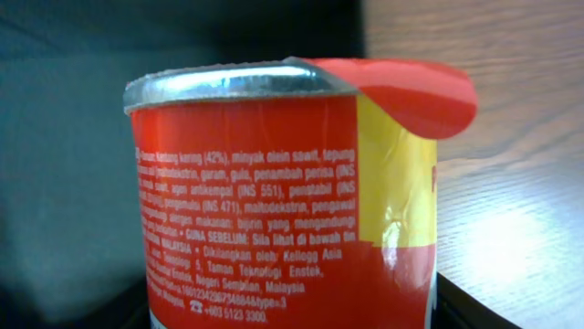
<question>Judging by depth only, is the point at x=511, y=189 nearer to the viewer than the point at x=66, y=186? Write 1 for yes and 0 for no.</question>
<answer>0</answer>
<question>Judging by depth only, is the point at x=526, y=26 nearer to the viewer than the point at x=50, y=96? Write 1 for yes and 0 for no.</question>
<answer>0</answer>
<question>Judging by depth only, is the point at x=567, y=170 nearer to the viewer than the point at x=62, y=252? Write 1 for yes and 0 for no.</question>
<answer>0</answer>
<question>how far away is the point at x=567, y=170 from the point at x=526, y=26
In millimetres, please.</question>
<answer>140 millimeters.</answer>
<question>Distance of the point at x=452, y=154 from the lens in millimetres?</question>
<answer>225 millimeters.</answer>
